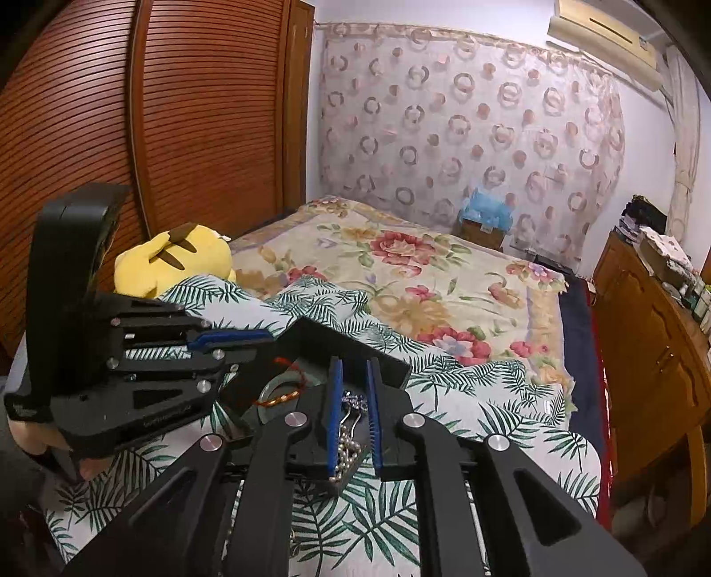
what depth is the spot at (470, 95) at
I need it in m. Tell me briefly.
Seen from the camera, the spot at (470, 95) lies at a depth of 1.32 metres.
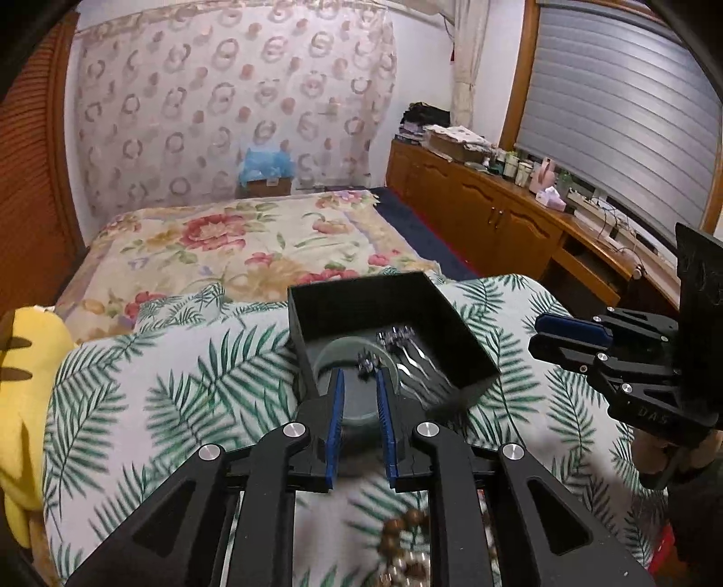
what depth is the spot at (365, 162) at
I need it in m. Tell me briefly.
Seen from the camera, the spot at (365, 162) lies at a depth of 1.94 metres.
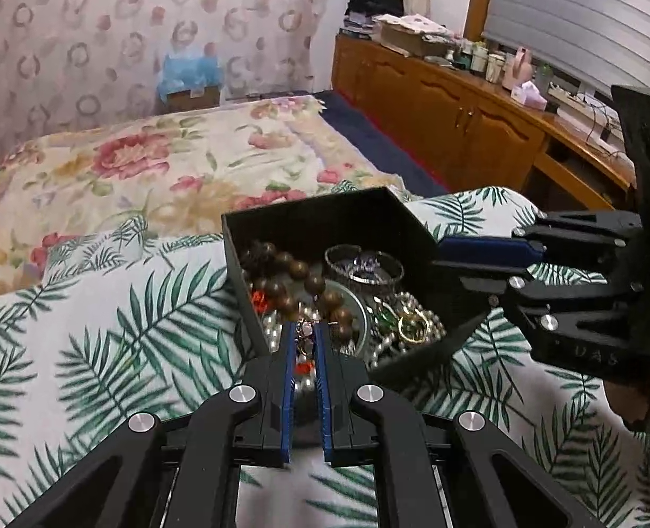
what depth is the spot at (284, 135) at
I need it in m. Tell me briefly.
Seen from the camera, the spot at (284, 135) lies at a depth of 1.03 metres.
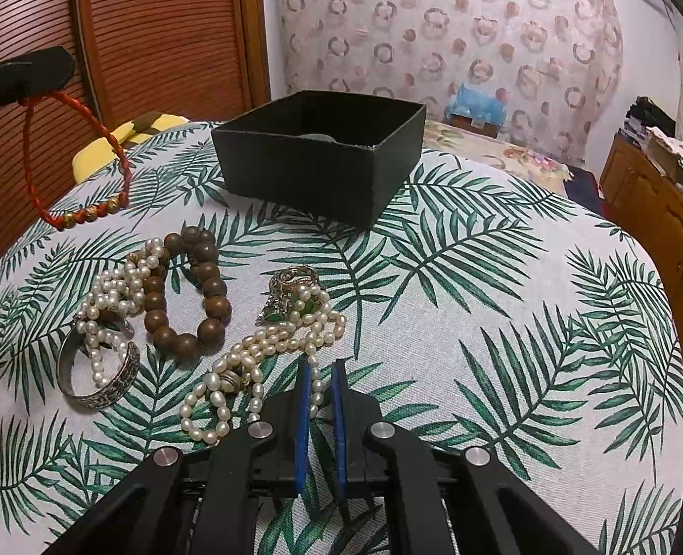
what depth is the spot at (294, 198) at
I need it in m. Tell me briefly.
Seen from the camera, the spot at (294, 198) lies at a depth of 0.20 metres.
